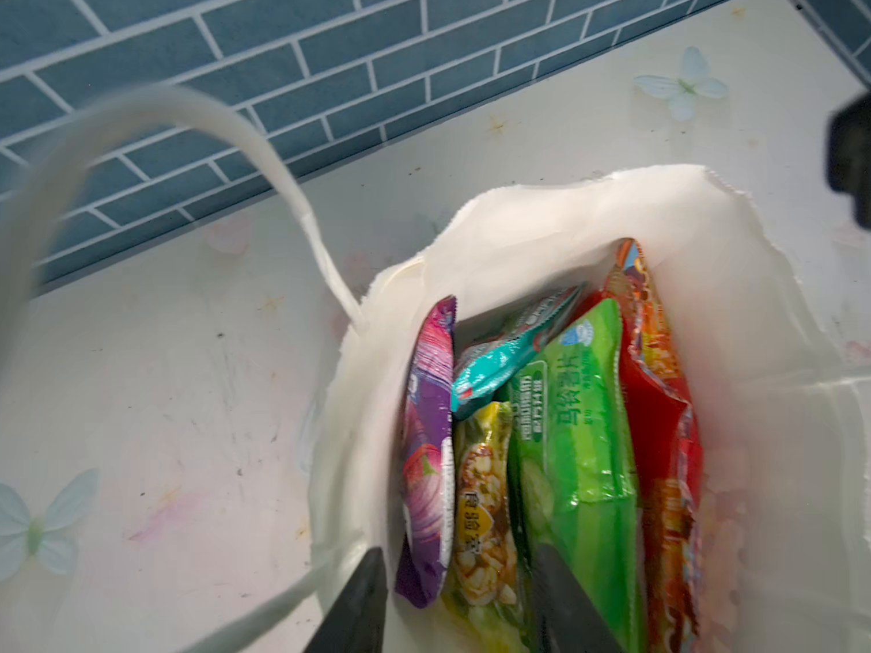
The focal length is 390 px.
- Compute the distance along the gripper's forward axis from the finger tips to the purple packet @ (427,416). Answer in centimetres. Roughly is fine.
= 12
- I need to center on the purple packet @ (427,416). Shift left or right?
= left
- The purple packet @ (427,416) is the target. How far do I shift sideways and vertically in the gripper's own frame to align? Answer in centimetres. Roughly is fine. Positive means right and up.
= (-1, -5)
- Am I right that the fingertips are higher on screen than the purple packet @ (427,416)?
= no
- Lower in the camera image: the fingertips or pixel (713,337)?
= the fingertips
